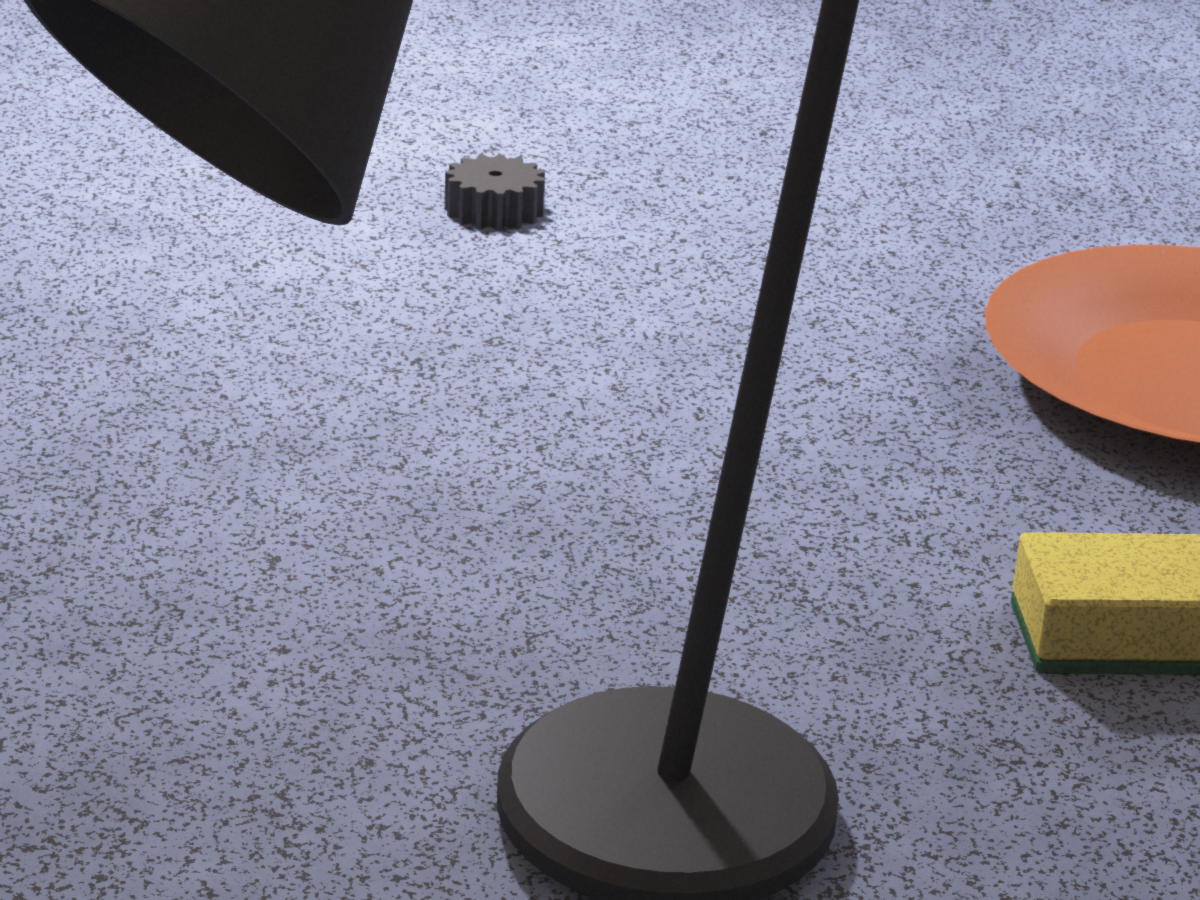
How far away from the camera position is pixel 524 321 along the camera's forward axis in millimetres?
1334

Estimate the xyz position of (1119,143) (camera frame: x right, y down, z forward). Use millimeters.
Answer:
(306, -180, 1581)

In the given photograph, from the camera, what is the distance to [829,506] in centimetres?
118.7

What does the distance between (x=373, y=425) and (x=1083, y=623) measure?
0.349 metres

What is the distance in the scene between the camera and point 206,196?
144.9 centimetres

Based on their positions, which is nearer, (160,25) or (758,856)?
(160,25)

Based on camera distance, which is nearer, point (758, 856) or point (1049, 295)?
point (758, 856)

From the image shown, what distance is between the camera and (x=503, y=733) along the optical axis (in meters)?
1.023

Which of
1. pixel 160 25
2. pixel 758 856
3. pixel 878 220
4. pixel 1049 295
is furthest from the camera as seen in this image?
pixel 878 220

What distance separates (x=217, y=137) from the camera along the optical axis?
0.732 m

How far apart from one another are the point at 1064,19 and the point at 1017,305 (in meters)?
0.493

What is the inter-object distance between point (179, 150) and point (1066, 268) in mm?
497

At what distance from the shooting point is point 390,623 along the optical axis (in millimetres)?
1086

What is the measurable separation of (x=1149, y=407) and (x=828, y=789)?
0.381 meters

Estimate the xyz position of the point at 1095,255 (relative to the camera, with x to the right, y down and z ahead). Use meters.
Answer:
(0.255, -0.100, 1.382)

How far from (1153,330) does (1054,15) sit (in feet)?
1.572

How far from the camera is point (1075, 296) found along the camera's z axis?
1.360 m

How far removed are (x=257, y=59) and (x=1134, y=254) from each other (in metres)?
0.826

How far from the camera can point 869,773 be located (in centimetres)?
101.2

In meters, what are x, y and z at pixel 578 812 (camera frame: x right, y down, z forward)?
(-0.008, 0.128, 0.951)

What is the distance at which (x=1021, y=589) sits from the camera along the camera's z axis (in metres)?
1.103

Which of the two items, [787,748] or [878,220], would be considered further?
[878,220]

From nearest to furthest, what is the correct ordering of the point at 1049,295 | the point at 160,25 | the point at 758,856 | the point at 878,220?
1. the point at 160,25
2. the point at 758,856
3. the point at 1049,295
4. the point at 878,220
